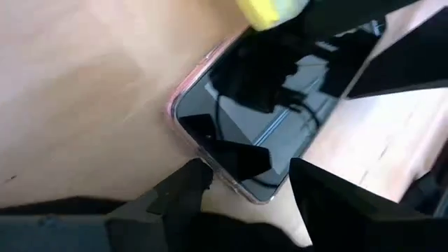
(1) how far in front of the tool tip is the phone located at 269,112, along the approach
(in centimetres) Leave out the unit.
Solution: 1.2
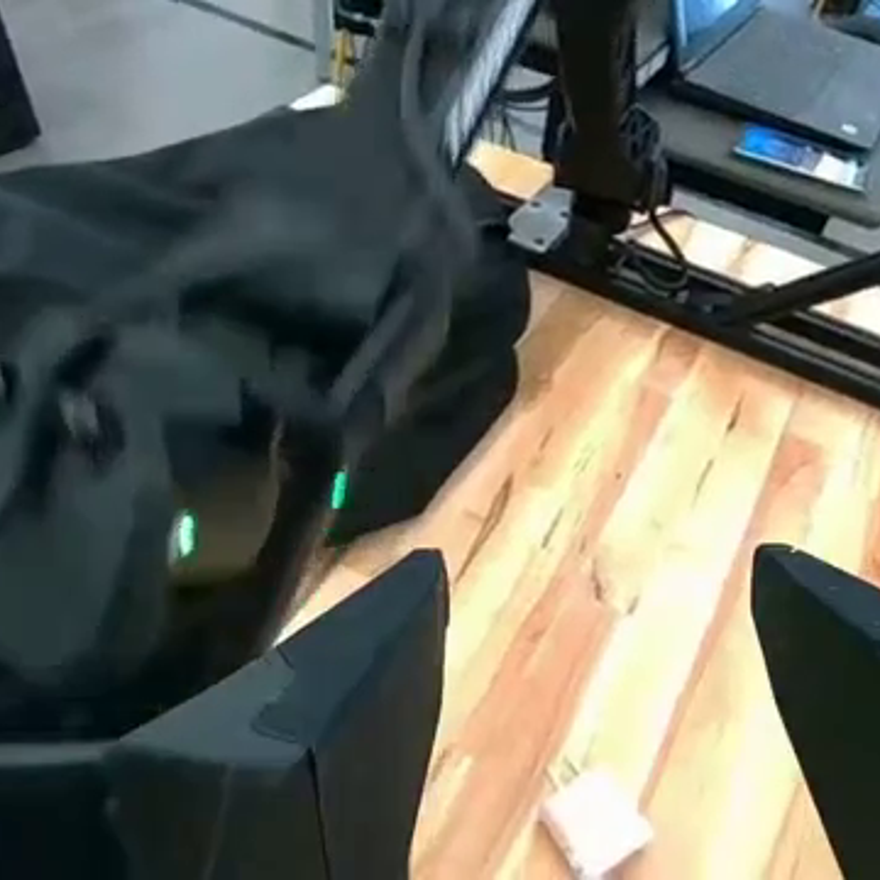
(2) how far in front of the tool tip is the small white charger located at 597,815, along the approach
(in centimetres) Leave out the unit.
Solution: 23.2
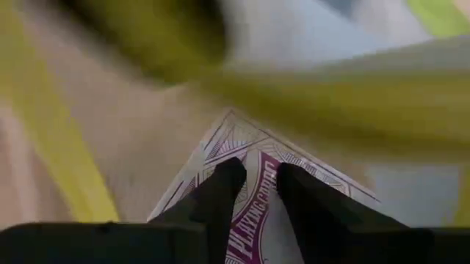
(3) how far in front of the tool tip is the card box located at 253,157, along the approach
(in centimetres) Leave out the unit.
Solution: 0.5
